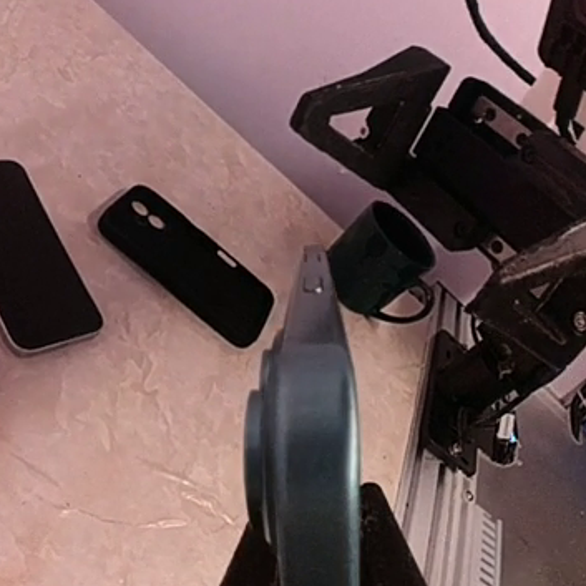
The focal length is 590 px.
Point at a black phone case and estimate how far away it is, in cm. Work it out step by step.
Position in the image: (186, 263)
Endpoints: (113, 201), (263, 326)
Span in the image = √((263 - 113)² + (326 - 201)²) = 195 px
Actual span ≈ 15.5 cm
Distance = focal length × actual span / span in the image = 590 × 15.5 / 195 = 46.9 cm
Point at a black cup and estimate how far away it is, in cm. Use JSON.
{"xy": [380, 263], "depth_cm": 54.9}
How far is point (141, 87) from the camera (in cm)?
61.4
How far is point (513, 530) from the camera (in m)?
0.485
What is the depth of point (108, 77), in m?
0.581
